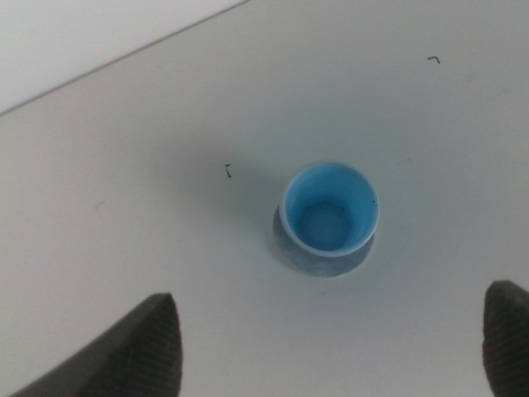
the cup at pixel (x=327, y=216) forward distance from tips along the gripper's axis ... 11.9 in
